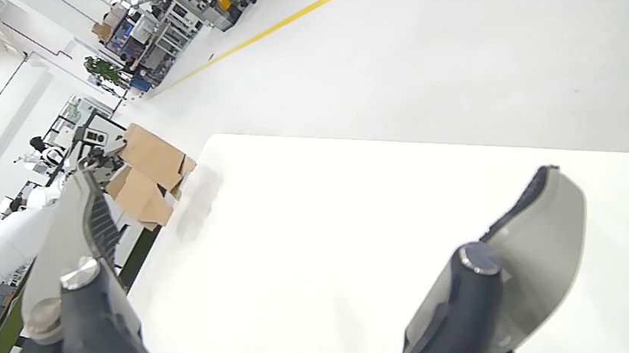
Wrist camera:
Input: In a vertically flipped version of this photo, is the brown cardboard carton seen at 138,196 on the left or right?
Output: left
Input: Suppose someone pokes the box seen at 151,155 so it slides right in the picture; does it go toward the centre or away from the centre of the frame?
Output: toward the centre
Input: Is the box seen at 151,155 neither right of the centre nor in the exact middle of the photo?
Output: yes
